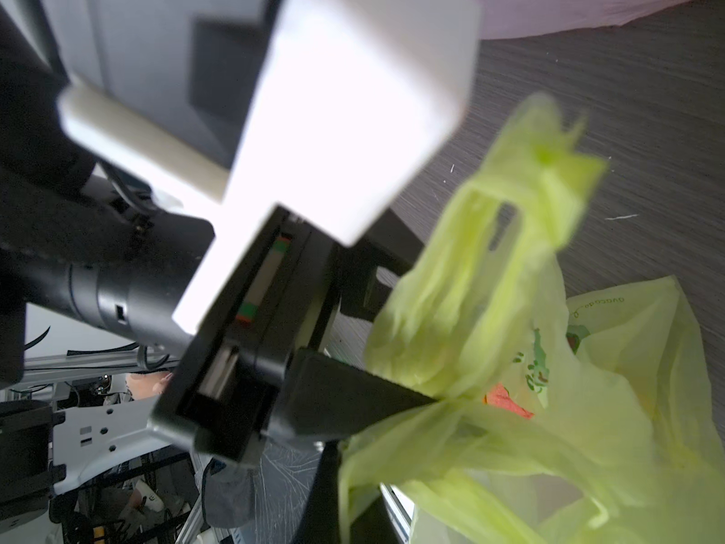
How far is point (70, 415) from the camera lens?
305mm

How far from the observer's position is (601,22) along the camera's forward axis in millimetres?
308

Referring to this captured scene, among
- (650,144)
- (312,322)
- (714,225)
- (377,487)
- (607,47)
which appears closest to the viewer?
(377,487)

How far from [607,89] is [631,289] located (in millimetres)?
184

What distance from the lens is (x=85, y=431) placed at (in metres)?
0.309

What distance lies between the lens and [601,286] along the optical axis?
298 millimetres

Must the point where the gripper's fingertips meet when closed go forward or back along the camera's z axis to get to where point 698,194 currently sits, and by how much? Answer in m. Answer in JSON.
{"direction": "forward", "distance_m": 0.168}

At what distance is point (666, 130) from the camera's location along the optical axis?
278 mm

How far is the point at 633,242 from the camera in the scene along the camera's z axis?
286mm

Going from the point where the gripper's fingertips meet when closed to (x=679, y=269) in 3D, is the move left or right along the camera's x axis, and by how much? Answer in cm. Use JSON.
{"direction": "right", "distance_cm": 27.3}

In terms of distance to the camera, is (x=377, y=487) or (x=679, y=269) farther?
(x=679, y=269)

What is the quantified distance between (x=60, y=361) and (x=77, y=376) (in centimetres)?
4.3

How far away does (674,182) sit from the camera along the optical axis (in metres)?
0.273

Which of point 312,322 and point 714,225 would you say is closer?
point 312,322

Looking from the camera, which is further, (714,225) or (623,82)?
(623,82)

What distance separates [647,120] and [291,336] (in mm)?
376

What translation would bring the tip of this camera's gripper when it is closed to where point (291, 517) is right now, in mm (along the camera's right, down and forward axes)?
(-130, 370, 461)

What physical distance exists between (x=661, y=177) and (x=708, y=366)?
152 mm

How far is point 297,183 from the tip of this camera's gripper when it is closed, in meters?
0.082

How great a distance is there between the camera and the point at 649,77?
0.288m

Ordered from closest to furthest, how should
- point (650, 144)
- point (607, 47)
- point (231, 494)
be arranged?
point (650, 144) < point (607, 47) < point (231, 494)

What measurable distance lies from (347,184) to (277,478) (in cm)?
68.8

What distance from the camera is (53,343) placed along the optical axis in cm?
53.6

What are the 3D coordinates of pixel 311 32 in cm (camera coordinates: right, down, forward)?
(-0.6, -2.4, 3.2)

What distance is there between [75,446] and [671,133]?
0.629 meters

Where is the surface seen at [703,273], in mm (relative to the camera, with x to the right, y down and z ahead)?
(282, 1, 258)

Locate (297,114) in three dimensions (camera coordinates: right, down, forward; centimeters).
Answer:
(-0.8, -1.8, 3.7)
